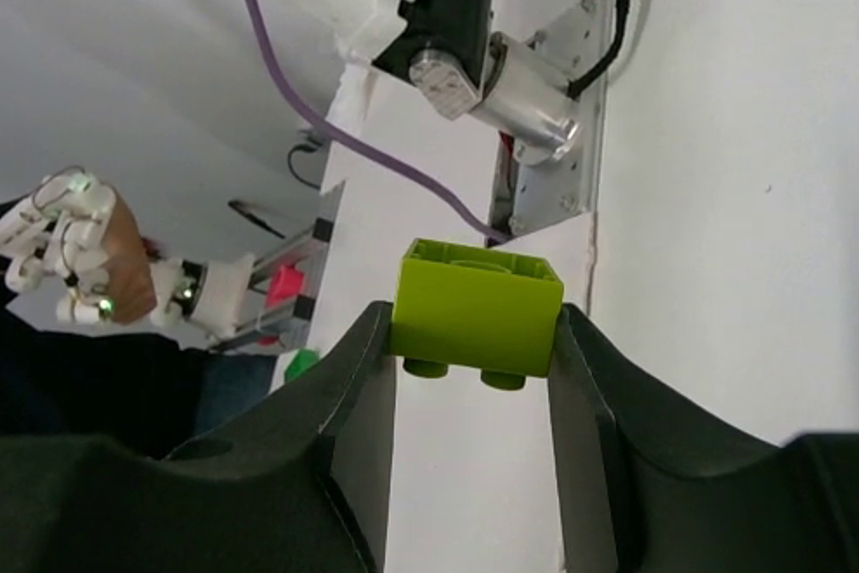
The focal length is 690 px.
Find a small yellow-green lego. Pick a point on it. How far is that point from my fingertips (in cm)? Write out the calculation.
Where the fingertips would meet: pixel (473, 319), depth ≈ 14.9 cm
Small yellow-green lego: pixel (478, 308), depth ≈ 13.1 cm
Ahead = object depth - fingertip depth = 13.1 - 14.9 = -1.8 cm
Right of the fingertips ≈ 0.1 cm
Down from the fingertips ≈ -0.5 cm
Total distance = sqrt(ahead^2 + right^2 + down^2) = sqrt((-1.8)^2 + 0.1^2 + (-0.5)^2) = 1.9 cm
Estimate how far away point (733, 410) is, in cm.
33.6
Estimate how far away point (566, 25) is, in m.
0.574
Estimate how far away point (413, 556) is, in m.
0.506
